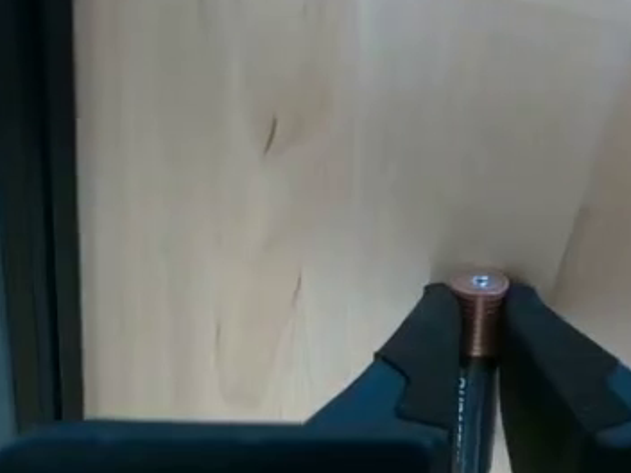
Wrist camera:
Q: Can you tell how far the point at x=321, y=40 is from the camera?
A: 0.093 meters
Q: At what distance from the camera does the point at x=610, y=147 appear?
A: 0.083 meters
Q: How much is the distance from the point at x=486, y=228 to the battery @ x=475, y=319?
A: 0.015 meters
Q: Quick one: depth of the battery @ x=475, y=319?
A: 0.095 meters
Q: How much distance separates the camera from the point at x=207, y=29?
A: 0.099 meters
